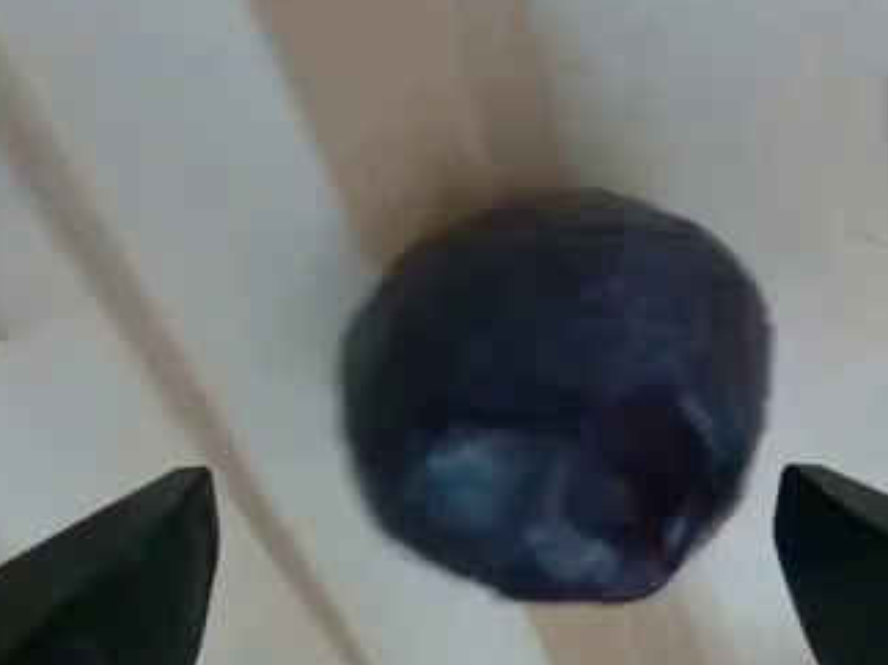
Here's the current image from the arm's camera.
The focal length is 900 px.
For a straight-on approach to the purple ball located at (556,394), shift the end effector 7 mm right and 13 mm up.
The depth of the purple ball located at (556,394) is 109 mm.
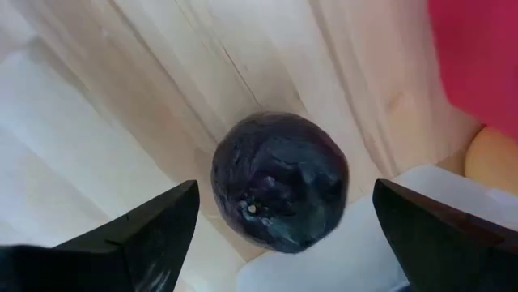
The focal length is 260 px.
For a straight-on approach to the dark purple ball located at (278,191), shift the end effector 4 mm left and 3 mm up.
The depth of the dark purple ball located at (278,191) is 105 mm.
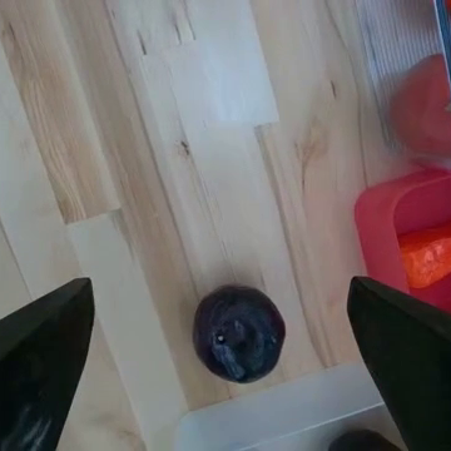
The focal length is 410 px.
For a straight-on approach to the purple ball located at (238,332), shift the end effector 26 mm right and 103 mm down.
The depth of the purple ball located at (238,332) is 269 mm.
